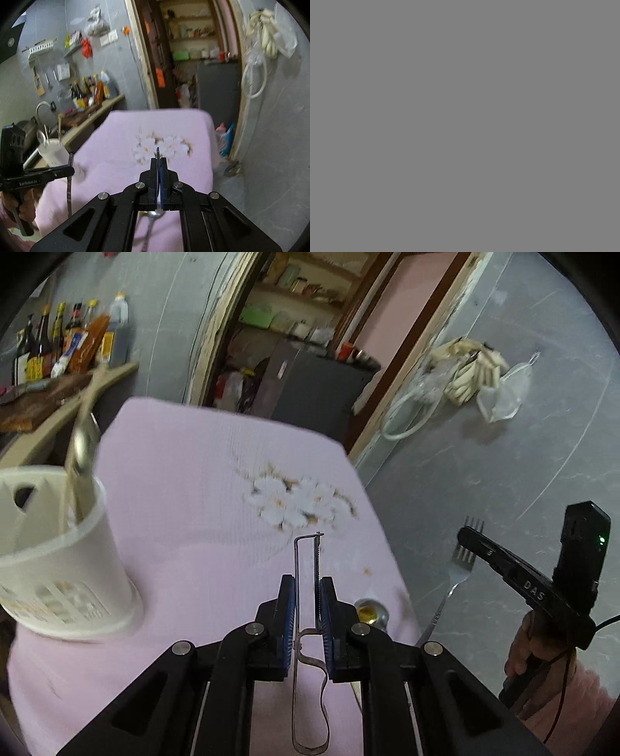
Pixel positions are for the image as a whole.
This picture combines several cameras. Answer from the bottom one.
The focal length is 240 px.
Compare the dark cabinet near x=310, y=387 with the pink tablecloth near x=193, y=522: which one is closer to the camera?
The pink tablecloth.
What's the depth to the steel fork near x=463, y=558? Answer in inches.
8.1 inches.
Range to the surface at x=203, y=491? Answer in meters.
0.290 meters.
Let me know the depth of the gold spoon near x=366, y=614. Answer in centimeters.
25.1 centimeters.
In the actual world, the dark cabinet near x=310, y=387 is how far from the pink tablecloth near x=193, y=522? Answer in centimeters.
106.0 centimeters.
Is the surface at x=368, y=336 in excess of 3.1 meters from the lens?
No.
